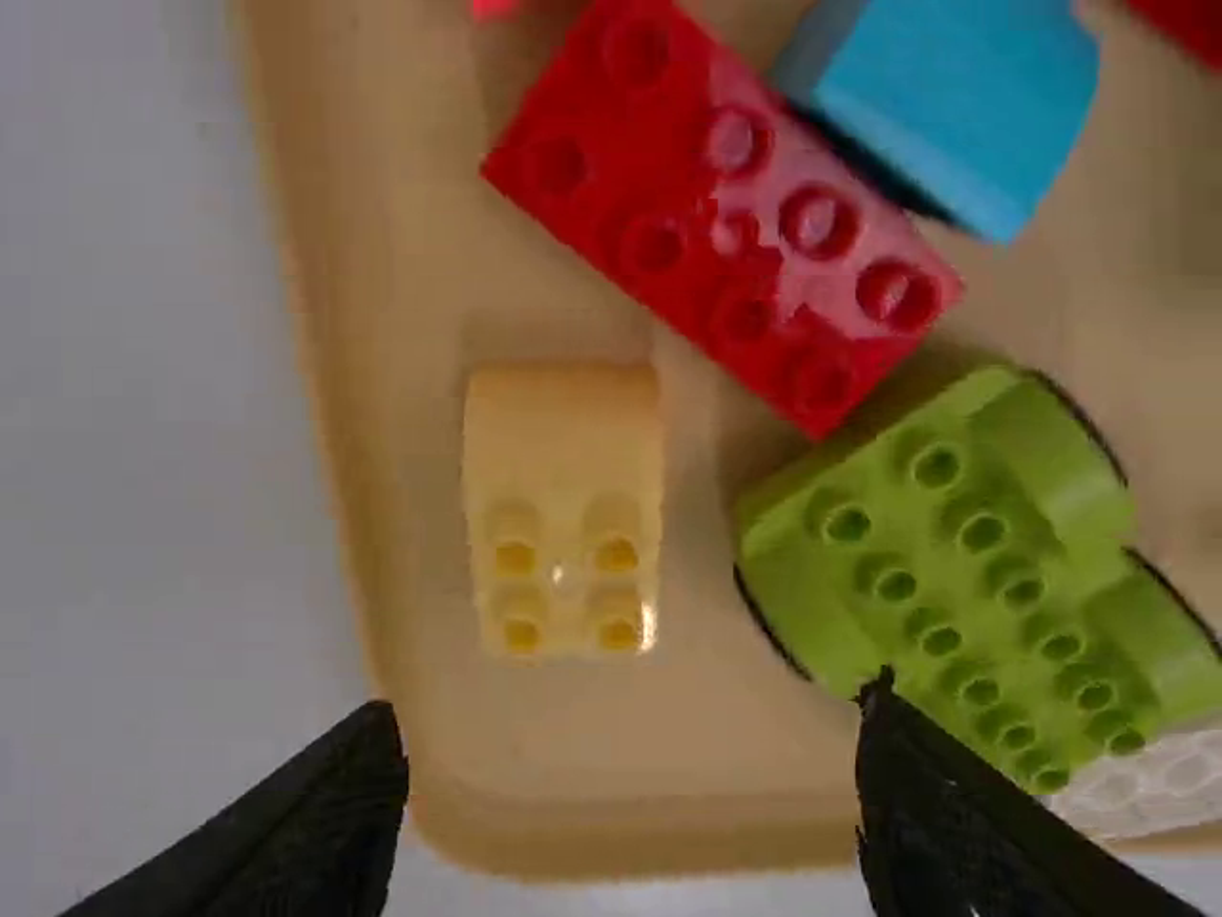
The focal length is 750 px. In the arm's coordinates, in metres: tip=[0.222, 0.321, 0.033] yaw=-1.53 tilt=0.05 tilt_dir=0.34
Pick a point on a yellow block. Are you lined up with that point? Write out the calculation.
Yellow block: pixel (566, 518)
Spot straight below the gripper: (633, 571)
Gap right in the image ~ -0.012 m
Gap up in the image ~ 0.010 m
Image right, in the arm's axes = (cos(yaw), sin(yaw)) = (cos(-1.53), sin(-1.53)) = (0.041, -0.999)
Image up, in the arm's axes = (-sin(yaw), cos(yaw)) = (0.999, 0.041)
Move = gap right * image right + gap up * image up = -0.012 * (0.041, -0.999) + 0.010 * (0.999, 0.041) = (0.009, 0.012) m
Target = tip + move = (0.222, 0.321) + (0.009, 0.012) = (0.231, 0.333) m
Length of the move = sqrt(0.009**2 + 0.012**2) = 0.015 m
Lined up (within 0.02 m)? 0.015 < 0.02, so yes
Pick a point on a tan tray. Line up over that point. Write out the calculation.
Tan tray: pixel (652, 841)
Spot straight below the gripper: (633, 571)
Gap right in the image ~ 0.004 m
Gap up in the image ~ -0.091 m
Image right, in the arm's axes = (cos(yaw), sin(yaw)) = (cos(-1.53), sin(-1.53)) = (0.041, -0.999)
Image up, in the arm's axes = (-sin(yaw), cos(yaw)) = (0.999, 0.041)
Move = gap right * image right + gap up * image up = 0.004 * (0.041, -0.999) + (-0.091) * (0.999, 0.041) = (-0.091, -0.008) m
Target = tip + move = (0.222, 0.321) + (-0.091, -0.008) = (0.131, 0.313) m
Length of the move = sqrt((-0.091)**2 + (-0.008)**2) = 0.091 m
Already lined up (within 0.02 m)? 0.091 >= 0.02, so no
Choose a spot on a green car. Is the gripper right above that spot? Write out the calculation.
Green car: pixel (974, 583)
Spot straight below the gripper: (633, 571)
Gap right in the image ~ 0.060 m
Gap up in the image ~ -0.001 m
Image right, in the arm's axes = (cos(yaw), sin(yaw)) = (cos(-1.53), sin(-1.53)) = (0.041, -0.999)
Image up, in the arm's axes = (-sin(yaw), cos(yaw)) = (0.999, 0.041)
Move = gap right * image right + gap up * image up = 0.060 * (0.041, -0.999) + (-0.001) * (0.999, 0.041) = (0.001, -0.060) m
Target = tip + move = (0.222, 0.321) + (0.001, -0.060) = (0.223, 0.261) m
Length of the move = sqrt(0.001**2 + (-0.060)**2) = 0.060 m
Lined up (within 0.02 m)? 0.060 >= 0.02, so no
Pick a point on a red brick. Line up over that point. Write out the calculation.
Red brick: pixel (716, 211)
Spot straight below the gripper: (633, 571)
Gap right in the image ~ 0.011 m
Gap up in the image ~ 0.061 m
Image right, in the arm's axes = (cos(yaw), sin(yaw)) = (cos(-1.53), sin(-1.53)) = (0.041, -0.999)
Image up, in the arm's axes = (-sin(yaw), cos(yaw)) = (0.999, 0.041)
Move = gap right * image right + gap up * image up = 0.011 * (0.041, -0.999) + 0.061 * (0.999, 0.041) = (0.061, -0.008) m
Target = tip + move = (0.222, 0.321) + (0.061, -0.008) = (0.283, 0.313) m
Length of the move = sqrt(0.061**2 + (-0.008)**2) = 0.062 m
Already lined up (within 0.02 m)? 0.062 >= 0.02, so no
